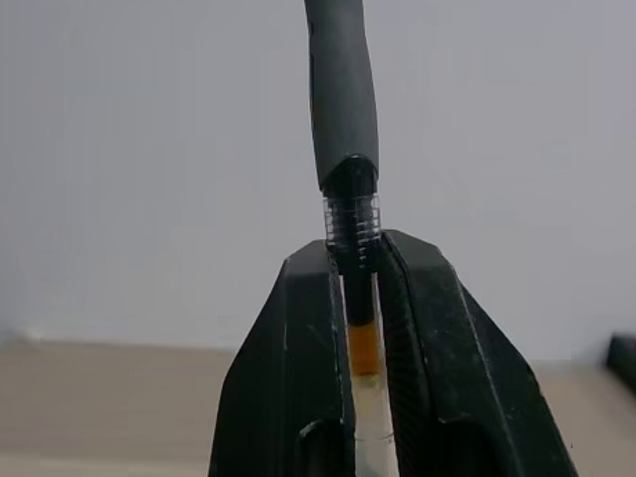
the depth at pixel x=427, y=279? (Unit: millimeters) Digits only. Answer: 76
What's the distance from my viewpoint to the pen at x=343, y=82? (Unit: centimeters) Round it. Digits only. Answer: 10
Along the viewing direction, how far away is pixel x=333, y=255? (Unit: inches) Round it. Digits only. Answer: 4
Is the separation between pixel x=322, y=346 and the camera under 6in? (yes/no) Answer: Yes.
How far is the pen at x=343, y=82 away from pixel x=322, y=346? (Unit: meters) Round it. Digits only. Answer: 0.05
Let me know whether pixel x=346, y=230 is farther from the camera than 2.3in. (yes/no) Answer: Yes.
